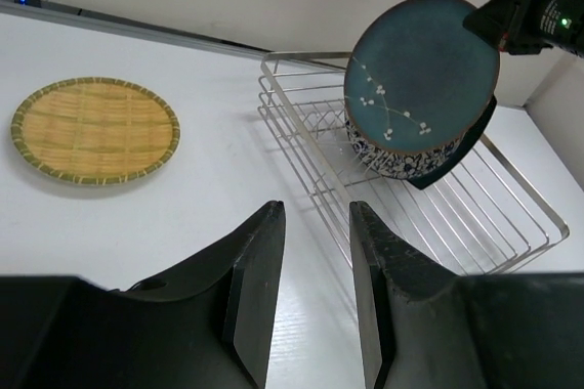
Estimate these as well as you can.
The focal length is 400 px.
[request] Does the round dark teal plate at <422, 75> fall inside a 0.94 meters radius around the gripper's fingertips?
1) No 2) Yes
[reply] 2)
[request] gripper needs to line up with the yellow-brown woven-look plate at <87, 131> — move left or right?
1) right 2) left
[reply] 2)
